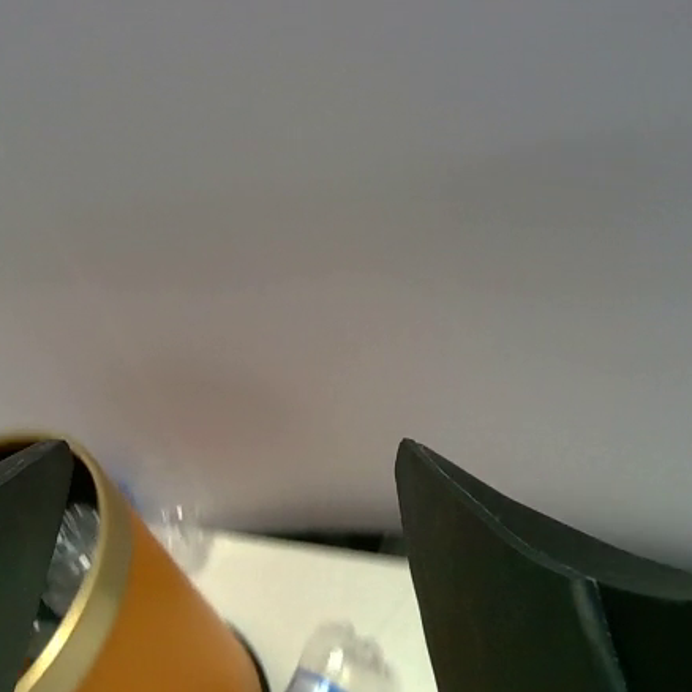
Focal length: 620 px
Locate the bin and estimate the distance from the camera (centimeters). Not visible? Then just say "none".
(149, 664), 34 cm
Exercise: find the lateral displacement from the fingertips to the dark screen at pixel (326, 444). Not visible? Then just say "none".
none
